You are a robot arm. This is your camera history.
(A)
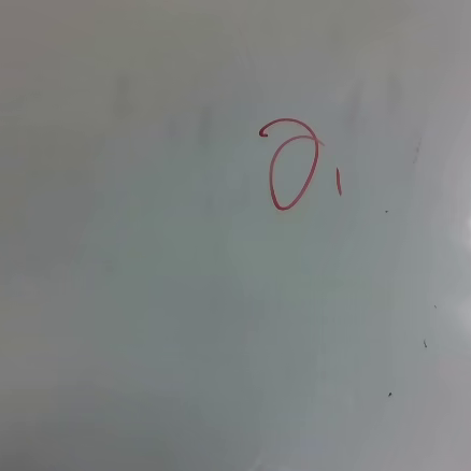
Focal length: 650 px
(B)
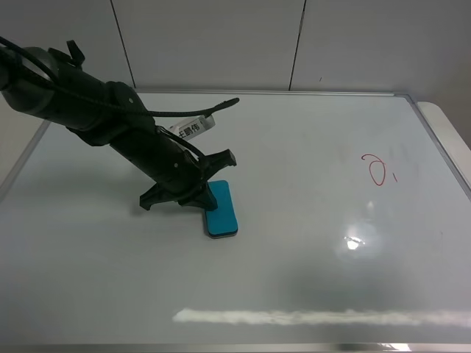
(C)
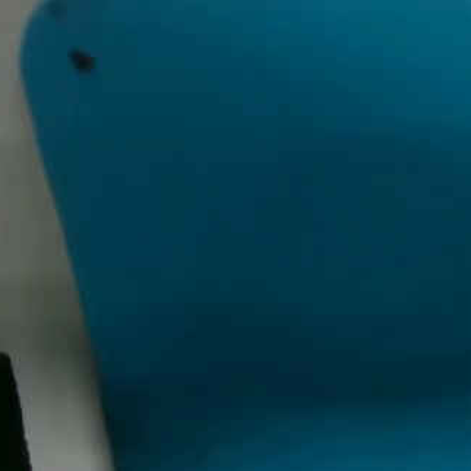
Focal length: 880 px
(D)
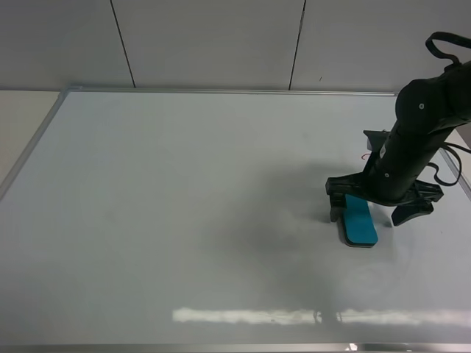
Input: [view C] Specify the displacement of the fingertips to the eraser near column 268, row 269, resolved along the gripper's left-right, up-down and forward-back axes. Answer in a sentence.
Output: Go 1.7 centimetres to the left, 2.6 centimetres up and 0.0 centimetres back.
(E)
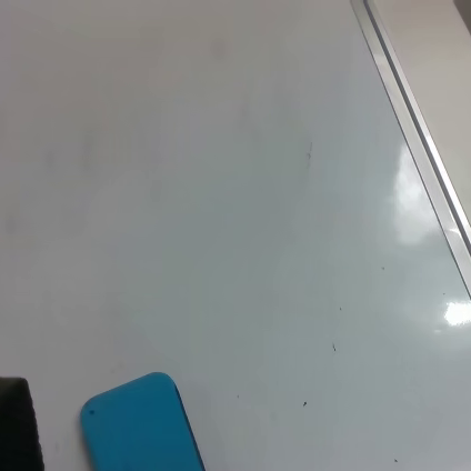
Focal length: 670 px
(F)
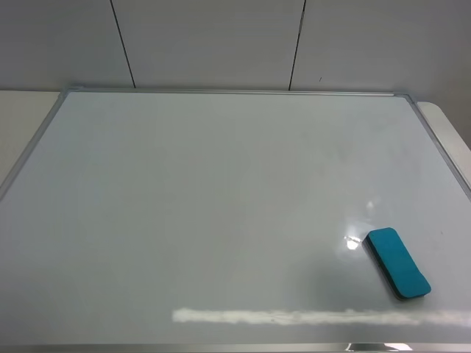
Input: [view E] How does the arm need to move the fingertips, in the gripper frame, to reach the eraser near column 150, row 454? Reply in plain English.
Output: Roughly 8.1 centimetres to the left, 14.3 centimetres down and 18.2 centimetres forward.
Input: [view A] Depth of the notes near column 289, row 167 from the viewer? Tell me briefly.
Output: Estimated at 45.8 centimetres.
